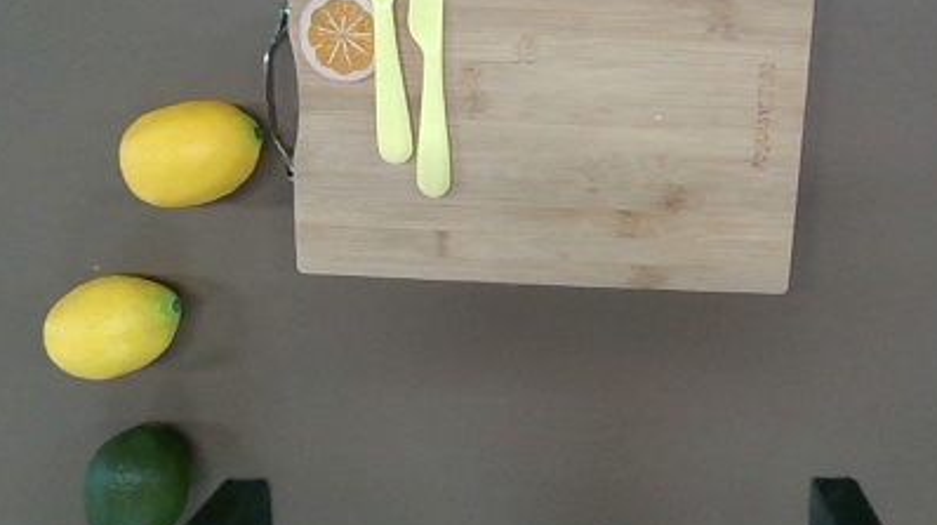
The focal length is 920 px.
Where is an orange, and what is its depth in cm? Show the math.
Location: (340, 15)
Endpoints: (300, 35), (373, 35)
Span in pixels = 373 - 300 = 73 px
Actual span ≈ 4.7 cm
Distance = focal length * actual span / span in pixels = 920 * 4.7 / 73 = 59.2 cm
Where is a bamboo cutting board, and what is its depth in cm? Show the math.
Location: (627, 55)
Endpoints: (300, 89), (804, 112)
Span in pixels = sqrt((804 - 300)^2 + (112 - 89)^2) = 505 px
Actual span ≈ 32.3 cm
Distance = focal length * actual span / span in pixels = 920 * 32.3 / 505 = 58.8 cm
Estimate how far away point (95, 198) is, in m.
0.611
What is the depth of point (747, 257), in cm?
60.8
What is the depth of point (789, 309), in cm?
62.7
